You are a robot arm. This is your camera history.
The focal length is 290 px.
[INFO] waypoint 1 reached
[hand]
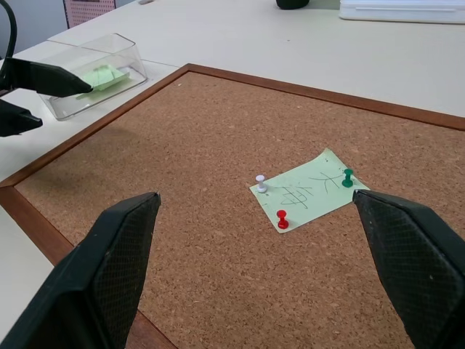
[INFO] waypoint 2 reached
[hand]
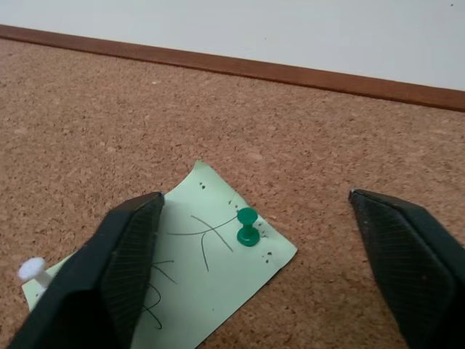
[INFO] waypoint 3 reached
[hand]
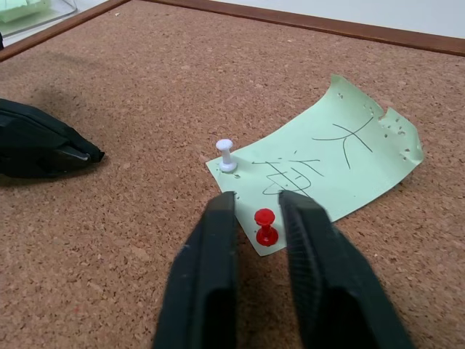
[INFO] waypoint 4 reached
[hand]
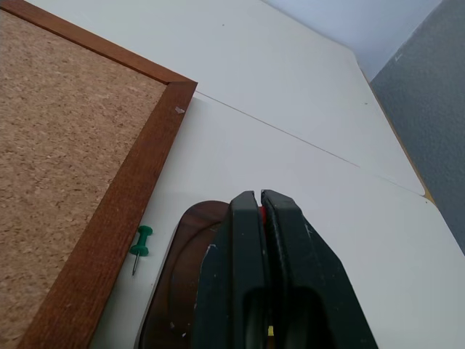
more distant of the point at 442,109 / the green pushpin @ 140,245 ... point at 442,109
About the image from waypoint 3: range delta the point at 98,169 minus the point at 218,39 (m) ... -0.074
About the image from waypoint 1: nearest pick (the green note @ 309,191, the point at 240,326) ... point at 240,326
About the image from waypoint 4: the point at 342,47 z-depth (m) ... 0.512
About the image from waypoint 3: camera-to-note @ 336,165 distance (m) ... 0.116
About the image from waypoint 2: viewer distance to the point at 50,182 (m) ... 0.118
